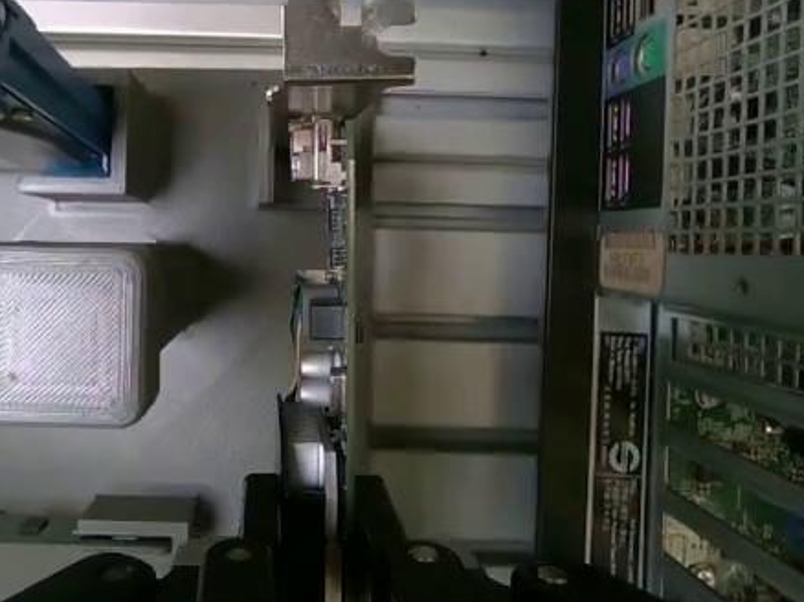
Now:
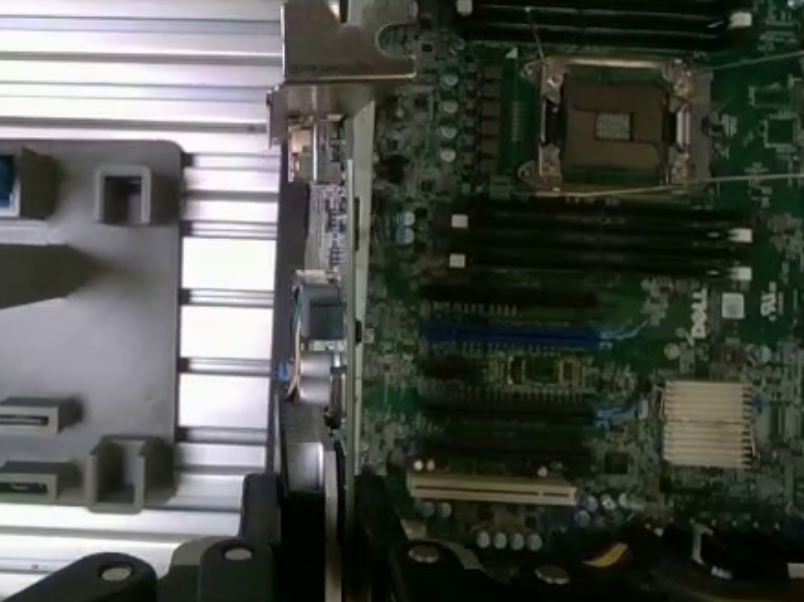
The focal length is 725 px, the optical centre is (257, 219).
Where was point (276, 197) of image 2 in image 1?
[527, 165]
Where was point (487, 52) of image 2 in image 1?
out of view
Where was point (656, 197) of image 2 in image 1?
out of view
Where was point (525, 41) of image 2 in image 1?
out of view
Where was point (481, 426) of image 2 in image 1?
out of view
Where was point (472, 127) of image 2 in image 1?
out of view
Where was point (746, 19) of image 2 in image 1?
out of view
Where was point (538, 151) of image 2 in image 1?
out of view
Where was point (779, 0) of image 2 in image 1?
out of view
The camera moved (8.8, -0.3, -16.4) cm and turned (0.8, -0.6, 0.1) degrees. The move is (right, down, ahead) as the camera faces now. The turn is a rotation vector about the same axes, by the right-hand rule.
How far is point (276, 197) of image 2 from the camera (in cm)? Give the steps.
Match in image 1: (527, 165)
Lens distortion: small
Corrected for the turn = (527, 165) rotated by (-0.8, 0.6, -0.1) degrees = (535, 174)
Disparity in x = 535 - 276 = 259 px
Pixels from centre = 535 - 257 = 278 px
Depth = (focal length · move right - pixels from centre · move ahead) / disparity = (725 · 8.8 - 278 · (-16.4)) / 259 = (6380 - (-4559.2)) / 259 = 10939.2 / 259 = 42.2 cm
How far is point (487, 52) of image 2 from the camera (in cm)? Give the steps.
Match in image 1: out of view, so can't triangulate
Estimated depth ≈ 39.8 cm
